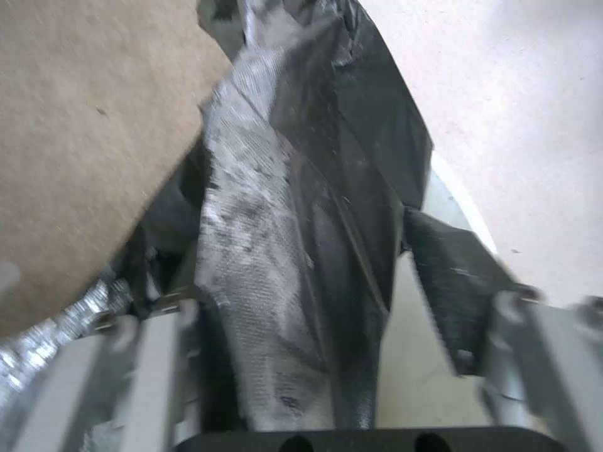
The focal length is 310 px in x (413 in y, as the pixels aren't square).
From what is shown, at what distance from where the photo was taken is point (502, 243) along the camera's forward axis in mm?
509

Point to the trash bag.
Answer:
(339,188)
